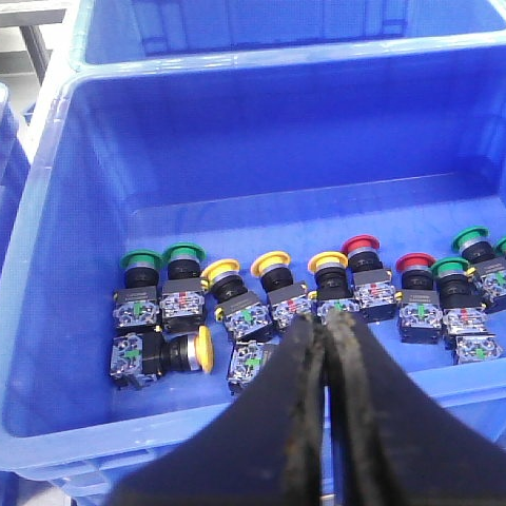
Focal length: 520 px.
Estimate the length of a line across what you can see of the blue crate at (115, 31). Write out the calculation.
True size ≈ 38.8 cm
Opposite edges: (74, 33), (489, 33)
Size in the image = 489 - 74 = 415 px
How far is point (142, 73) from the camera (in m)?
0.437
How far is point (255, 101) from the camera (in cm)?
47.2
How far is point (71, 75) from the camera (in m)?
0.434
